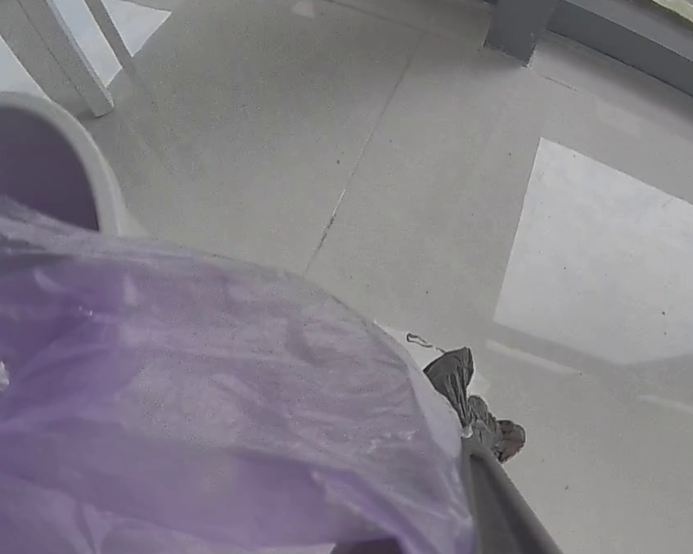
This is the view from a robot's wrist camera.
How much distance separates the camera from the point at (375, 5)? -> 0.485 meters
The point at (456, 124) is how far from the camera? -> 0.432 meters
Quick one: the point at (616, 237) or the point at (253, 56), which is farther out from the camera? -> the point at (253, 56)
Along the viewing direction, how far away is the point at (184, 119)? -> 0.450 meters
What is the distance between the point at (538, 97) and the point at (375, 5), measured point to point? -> 0.247 meters
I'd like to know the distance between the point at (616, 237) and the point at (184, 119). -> 0.493 meters
